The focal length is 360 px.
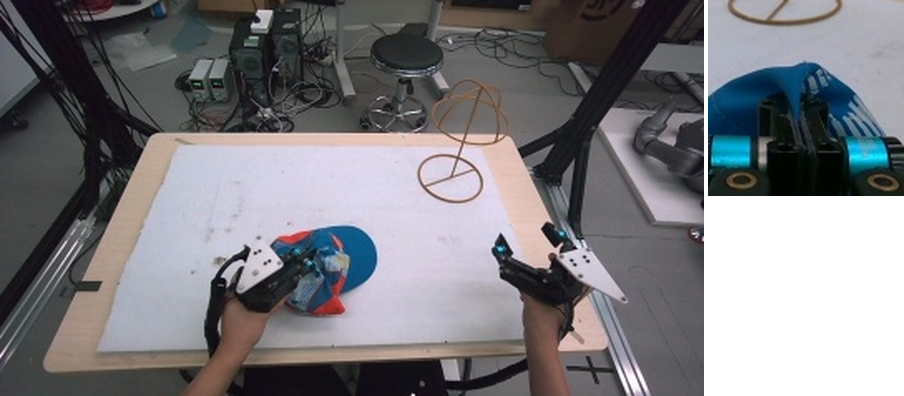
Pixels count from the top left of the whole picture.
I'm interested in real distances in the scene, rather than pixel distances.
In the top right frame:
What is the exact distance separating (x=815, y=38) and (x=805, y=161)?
0.35 metres

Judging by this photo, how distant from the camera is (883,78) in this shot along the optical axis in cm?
35.5

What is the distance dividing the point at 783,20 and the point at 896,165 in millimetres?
383

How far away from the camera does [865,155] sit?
0.09 meters

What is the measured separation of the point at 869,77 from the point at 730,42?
6.40 inches

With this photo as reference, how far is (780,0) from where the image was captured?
0.53 m

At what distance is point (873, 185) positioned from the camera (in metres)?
0.07

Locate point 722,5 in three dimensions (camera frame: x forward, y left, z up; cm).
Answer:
(50.5, 12.0, 13.1)

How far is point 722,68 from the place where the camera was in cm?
35.9

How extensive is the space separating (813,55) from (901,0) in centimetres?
21.6

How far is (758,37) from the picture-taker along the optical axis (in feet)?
1.39

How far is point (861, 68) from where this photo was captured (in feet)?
1.21

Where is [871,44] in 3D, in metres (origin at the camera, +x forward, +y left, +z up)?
(0.417, -0.071, 0.060)

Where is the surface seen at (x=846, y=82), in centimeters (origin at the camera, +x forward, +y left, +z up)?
(34.6, -3.7, 1.5)

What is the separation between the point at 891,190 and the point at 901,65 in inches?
12.57

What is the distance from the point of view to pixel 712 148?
87 mm

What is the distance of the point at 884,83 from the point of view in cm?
34.8
